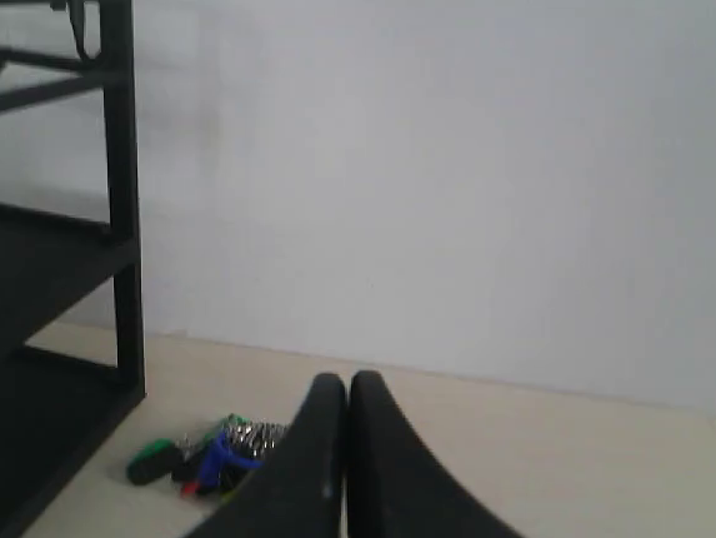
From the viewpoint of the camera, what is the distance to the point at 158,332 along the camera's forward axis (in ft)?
2.327

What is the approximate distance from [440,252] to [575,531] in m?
0.274

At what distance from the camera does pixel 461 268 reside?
0.635 meters

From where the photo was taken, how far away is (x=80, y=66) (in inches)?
18.21

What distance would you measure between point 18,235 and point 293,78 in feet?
0.892

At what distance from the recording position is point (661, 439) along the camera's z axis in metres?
0.641

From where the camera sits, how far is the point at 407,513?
0.237 ft

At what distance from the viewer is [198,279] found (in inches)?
26.46

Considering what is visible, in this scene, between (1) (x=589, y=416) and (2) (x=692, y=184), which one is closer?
(2) (x=692, y=184)

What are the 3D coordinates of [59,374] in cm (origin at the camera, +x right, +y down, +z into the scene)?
(-29.3, 10.4, 61.1)

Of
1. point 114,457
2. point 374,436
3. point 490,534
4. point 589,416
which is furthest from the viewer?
point 589,416

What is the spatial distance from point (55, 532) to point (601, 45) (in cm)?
58.5

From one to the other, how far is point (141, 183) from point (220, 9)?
192mm

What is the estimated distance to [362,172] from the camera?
1.965 feet

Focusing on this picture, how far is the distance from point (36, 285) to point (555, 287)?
47.2 centimetres

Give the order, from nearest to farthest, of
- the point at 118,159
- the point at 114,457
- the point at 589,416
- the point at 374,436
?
the point at 374,436 → the point at 118,159 → the point at 114,457 → the point at 589,416

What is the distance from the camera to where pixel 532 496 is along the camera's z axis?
1.808 feet

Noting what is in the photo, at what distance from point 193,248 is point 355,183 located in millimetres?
191

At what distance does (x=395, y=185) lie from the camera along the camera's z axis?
602mm

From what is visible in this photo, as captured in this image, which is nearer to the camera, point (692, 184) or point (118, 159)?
point (118, 159)

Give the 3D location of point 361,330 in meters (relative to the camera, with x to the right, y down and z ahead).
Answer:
(0.004, 0.068, 0.681)

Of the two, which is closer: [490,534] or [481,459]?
[490,534]

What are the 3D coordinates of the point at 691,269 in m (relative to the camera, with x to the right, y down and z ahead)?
(0.327, 0.000, 0.612)
